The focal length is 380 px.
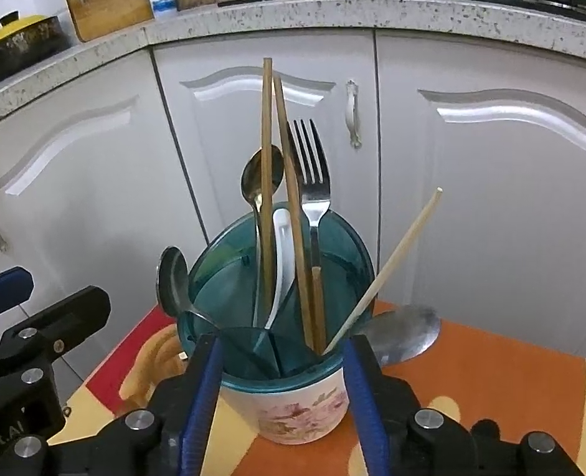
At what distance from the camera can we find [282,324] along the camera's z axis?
26.9 cm

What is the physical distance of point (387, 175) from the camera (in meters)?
0.60

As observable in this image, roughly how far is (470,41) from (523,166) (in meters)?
0.19

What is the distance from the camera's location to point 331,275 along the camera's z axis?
25.4cm

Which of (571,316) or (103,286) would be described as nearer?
(571,316)

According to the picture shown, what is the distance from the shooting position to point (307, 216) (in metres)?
0.25

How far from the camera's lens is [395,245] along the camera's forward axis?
67.7 centimetres

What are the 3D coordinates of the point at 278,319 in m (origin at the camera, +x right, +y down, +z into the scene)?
(-0.010, 0.057, 0.268)

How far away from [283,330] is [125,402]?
174 millimetres

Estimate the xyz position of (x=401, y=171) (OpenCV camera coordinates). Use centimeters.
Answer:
(17.1, -10.4, 58.3)

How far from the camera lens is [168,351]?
35.1 centimetres

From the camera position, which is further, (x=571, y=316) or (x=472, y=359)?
(x=571, y=316)

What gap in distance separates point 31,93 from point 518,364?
0.72m

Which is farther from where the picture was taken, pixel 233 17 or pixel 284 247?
pixel 233 17

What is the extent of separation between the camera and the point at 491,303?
2.082 ft

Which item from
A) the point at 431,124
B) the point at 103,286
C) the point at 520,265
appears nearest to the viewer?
the point at 431,124

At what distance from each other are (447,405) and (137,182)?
27.20 inches

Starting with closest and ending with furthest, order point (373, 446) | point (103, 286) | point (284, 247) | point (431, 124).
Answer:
point (373, 446) → point (284, 247) → point (431, 124) → point (103, 286)

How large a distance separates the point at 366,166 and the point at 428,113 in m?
0.14

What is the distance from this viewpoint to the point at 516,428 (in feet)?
0.80

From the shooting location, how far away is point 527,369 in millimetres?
282

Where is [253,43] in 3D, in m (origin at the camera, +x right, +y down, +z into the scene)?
(-0.061, -0.313, 0.560)

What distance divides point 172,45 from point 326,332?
24.49 inches
